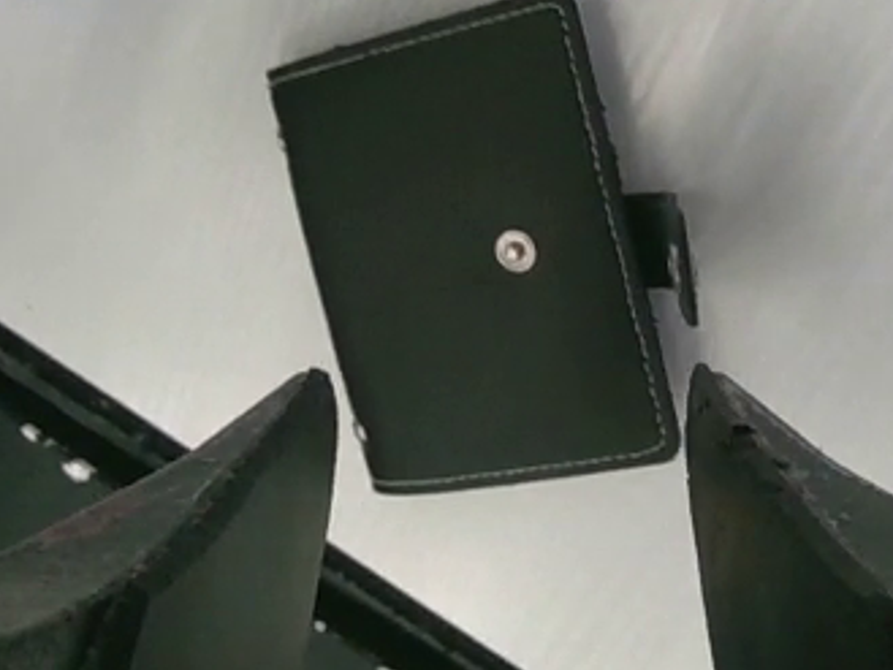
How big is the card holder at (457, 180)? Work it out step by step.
Physical span ≈ 10.2 cm
Opposite edges: (435, 22), (559, 475)
Apparent span = sqrt((559 - 435)^2 + (475 - 22)^2) = 470 px
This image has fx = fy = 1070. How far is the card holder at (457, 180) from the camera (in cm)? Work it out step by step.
Depth = focal length * physical span / apparent span = 1070 * 10.2 / 470 = 23.2 cm
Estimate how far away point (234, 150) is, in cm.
26.6
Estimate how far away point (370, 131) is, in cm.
23.4
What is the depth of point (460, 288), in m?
0.234
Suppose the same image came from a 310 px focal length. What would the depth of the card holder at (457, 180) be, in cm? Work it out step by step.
Depth = focal length * physical span / apparent span = 310 * 10.2 / 470 = 6.7 cm
